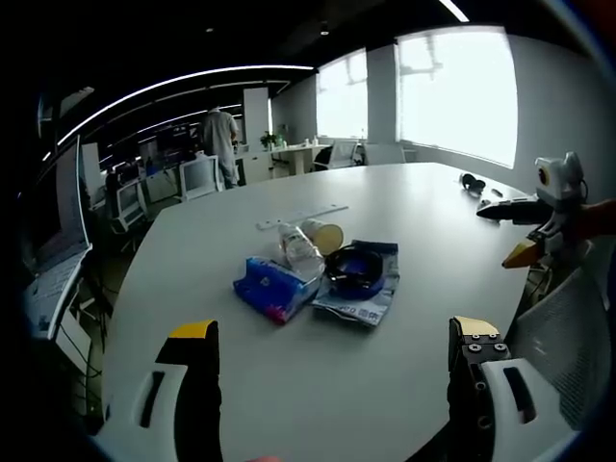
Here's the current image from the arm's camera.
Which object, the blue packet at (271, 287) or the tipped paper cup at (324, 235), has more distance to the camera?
tipped paper cup
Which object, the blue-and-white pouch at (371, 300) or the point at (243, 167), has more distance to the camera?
point at (243, 167)
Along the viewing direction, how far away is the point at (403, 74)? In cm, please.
210.1
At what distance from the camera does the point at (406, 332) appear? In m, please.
0.249
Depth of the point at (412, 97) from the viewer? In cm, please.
217.9
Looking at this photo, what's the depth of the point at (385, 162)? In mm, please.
1632
